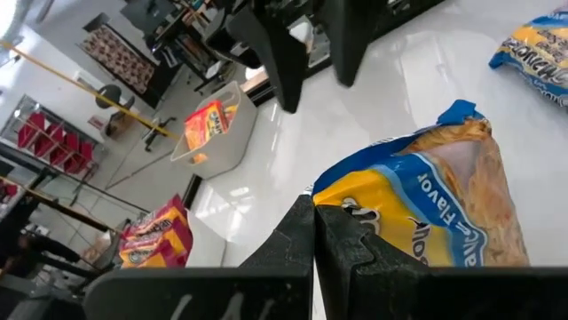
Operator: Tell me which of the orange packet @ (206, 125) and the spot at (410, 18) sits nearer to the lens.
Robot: the spot at (410, 18)
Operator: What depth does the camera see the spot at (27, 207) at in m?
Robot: about 2.37 metres
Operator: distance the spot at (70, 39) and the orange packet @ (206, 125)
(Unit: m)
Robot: about 6.18 metres
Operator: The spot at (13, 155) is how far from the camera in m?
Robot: about 2.38 metres
